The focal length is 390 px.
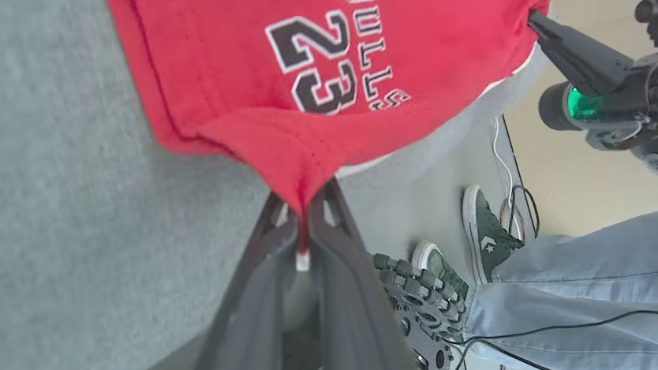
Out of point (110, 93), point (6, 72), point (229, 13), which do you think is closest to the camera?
point (6, 72)

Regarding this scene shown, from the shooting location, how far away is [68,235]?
0.096 metres

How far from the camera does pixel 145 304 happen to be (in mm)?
113

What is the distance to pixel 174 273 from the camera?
0.397ft

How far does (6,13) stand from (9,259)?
0.061 metres

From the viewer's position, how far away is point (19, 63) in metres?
0.086

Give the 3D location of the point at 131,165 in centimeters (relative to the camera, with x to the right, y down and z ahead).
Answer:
(-5.9, -0.6, 10.9)

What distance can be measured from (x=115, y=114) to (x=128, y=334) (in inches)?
2.55

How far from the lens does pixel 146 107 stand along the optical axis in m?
0.112

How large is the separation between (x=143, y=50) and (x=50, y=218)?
57 millimetres

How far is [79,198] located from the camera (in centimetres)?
9.8

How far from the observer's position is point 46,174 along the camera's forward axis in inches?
3.61

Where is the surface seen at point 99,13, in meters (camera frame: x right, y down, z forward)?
(-0.067, -0.050, 0.102)

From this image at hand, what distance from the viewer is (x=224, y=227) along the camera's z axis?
0.452 ft

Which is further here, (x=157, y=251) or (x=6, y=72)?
(x=157, y=251)

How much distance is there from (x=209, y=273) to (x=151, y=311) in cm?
2.3

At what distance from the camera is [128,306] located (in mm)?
108

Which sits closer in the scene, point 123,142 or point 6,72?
point 6,72

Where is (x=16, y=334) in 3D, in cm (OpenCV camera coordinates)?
(-7.6, 3.7, 8.6)

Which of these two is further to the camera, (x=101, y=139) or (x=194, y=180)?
(x=194, y=180)

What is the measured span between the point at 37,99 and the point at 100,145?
19 millimetres

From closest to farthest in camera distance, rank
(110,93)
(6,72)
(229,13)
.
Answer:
1. (6,72)
2. (110,93)
3. (229,13)
